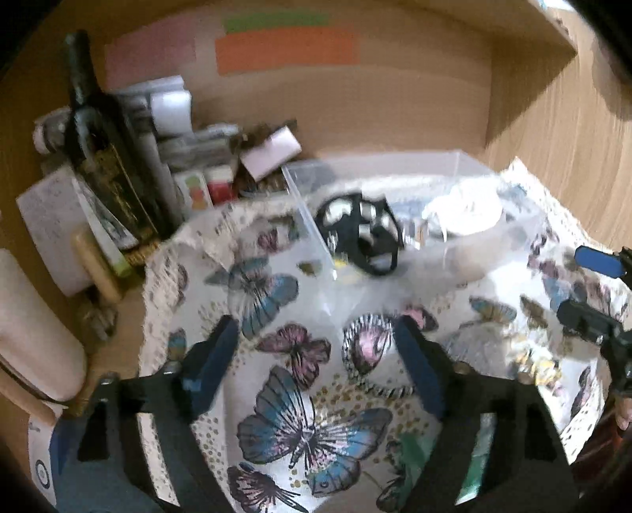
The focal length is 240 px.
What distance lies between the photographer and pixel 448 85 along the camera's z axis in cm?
31.5

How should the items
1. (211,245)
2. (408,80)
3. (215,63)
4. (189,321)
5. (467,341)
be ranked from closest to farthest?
(467,341) → (189,321) → (211,245) → (215,63) → (408,80)

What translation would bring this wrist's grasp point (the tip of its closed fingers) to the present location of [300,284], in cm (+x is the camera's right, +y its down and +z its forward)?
(-1.3, -0.9, 8.5)

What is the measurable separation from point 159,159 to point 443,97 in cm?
45.6

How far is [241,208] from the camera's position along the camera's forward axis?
23.7cm

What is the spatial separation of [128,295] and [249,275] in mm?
164

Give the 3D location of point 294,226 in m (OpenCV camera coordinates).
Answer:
(-0.025, -0.033, 0.282)

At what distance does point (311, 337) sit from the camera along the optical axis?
0.571 feet

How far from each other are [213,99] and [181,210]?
0.17 meters

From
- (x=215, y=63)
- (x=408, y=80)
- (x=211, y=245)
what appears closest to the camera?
(x=211, y=245)

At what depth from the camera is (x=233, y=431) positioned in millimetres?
115

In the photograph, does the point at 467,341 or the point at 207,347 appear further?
the point at 467,341

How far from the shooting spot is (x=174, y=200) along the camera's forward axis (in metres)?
0.23

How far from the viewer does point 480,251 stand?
170mm

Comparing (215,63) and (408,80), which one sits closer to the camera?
(215,63)

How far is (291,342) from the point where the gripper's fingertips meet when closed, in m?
0.05

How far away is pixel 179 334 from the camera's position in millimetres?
172

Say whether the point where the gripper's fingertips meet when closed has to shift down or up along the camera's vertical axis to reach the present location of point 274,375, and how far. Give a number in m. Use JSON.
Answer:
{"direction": "down", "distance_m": 0.048}

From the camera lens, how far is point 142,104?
15.2 centimetres

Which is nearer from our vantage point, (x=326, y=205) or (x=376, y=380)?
(x=376, y=380)

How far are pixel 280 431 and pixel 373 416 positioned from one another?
0.196 feet

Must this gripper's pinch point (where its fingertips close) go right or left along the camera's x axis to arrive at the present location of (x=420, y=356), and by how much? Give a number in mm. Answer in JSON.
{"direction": "right", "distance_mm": 39}

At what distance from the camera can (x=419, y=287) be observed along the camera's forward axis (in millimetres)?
200

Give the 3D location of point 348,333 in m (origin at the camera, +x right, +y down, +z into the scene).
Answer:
(0.024, 0.059, 0.175)

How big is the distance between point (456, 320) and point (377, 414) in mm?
104

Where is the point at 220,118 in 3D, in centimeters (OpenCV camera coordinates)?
(-13.7, -19.5, 28.9)

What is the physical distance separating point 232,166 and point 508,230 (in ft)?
0.94
